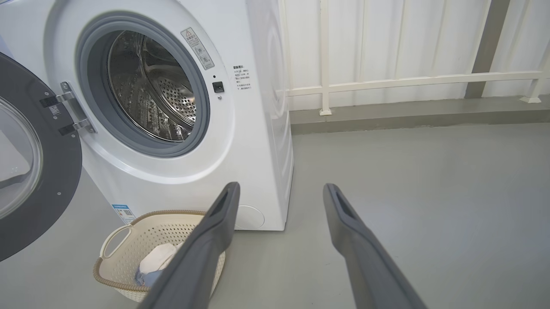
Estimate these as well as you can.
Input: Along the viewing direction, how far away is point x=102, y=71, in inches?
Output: 20.7in.
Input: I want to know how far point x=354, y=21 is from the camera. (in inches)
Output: 42.0in.
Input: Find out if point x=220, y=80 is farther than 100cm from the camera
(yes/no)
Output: No
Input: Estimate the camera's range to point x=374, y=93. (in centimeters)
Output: Roughly 128.9cm from the viewpoint.
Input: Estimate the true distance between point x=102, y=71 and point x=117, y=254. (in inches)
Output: Straight line: 19.1in.
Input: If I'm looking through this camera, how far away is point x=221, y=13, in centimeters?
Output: Somewhere near 36.8cm.
